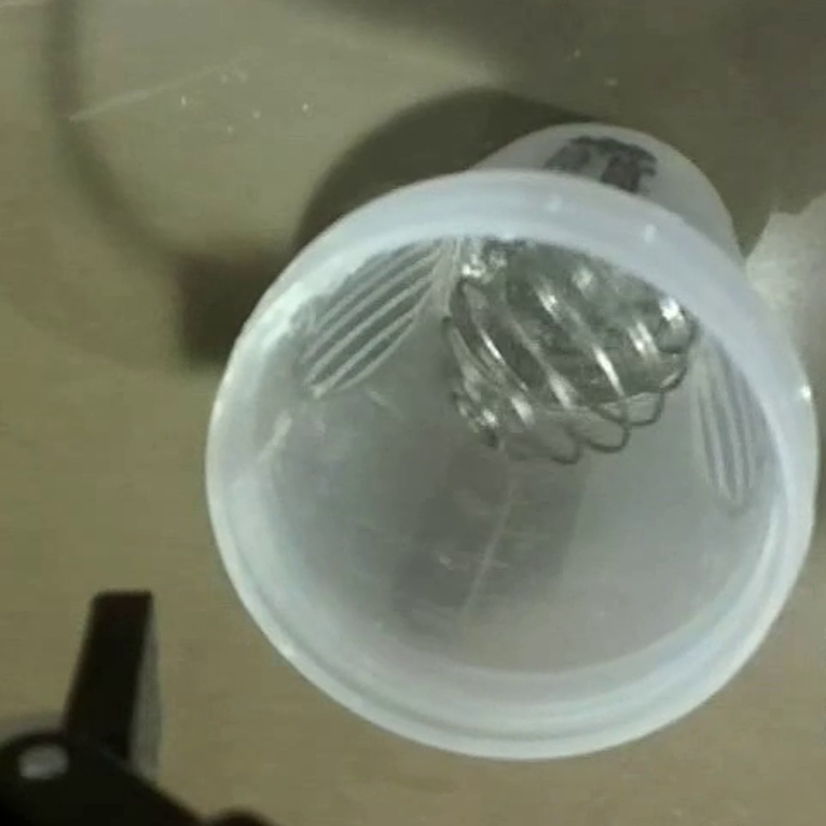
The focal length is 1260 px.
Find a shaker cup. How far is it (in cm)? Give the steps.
Location: (500, 718)
Edge pixels: (242, 602), (786, 330)
Span in the image = sqrt((786 - 242)**2 + (602 - 330)**2) = 608 px
Real span ~ 9.3 cm
Depth = focal length * real span / span in the image = 1260 * 9.3 / 608 = 19.3 cm
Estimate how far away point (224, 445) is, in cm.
19.9
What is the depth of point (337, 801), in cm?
39.6
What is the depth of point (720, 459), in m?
0.233
